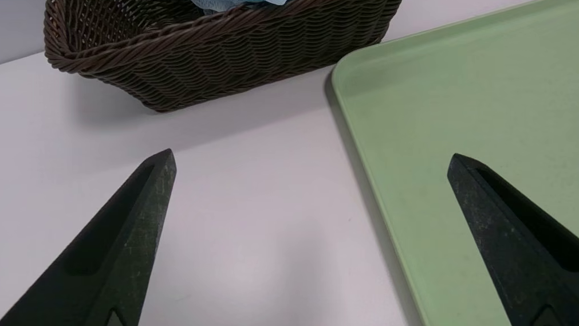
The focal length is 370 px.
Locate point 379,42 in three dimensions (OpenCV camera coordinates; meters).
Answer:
(0.082, -0.110, 0.342)

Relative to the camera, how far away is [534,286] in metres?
0.079

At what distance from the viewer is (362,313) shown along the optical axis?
0.227m

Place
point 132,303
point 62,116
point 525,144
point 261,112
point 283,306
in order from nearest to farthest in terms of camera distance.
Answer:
point 132,303 → point 283,306 → point 525,144 → point 261,112 → point 62,116

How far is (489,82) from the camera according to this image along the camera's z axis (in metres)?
0.306

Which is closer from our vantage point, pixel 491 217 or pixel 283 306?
pixel 491 217

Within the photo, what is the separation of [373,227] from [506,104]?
0.149 meters

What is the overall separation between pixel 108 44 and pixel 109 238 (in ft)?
0.706

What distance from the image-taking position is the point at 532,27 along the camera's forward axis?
0.332 meters

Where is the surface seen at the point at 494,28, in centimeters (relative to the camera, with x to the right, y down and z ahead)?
(18.6, -12.1, 33.8)

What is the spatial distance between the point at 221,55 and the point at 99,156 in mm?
152

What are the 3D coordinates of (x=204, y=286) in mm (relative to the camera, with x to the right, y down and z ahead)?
(-59, 86, 253)

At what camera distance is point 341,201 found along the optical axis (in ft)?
0.892

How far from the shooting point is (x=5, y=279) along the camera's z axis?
281 millimetres

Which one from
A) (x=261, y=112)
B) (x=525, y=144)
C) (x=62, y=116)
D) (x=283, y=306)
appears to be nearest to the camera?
(x=283, y=306)

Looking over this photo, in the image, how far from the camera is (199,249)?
0.269 metres

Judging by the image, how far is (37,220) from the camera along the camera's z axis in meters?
0.308

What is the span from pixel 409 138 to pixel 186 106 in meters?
0.204

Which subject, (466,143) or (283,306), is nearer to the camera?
(283,306)

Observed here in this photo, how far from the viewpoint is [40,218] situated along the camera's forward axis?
30.9 cm

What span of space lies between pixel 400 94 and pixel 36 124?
363mm

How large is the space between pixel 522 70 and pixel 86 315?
350 mm

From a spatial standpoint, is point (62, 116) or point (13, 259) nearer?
point (13, 259)
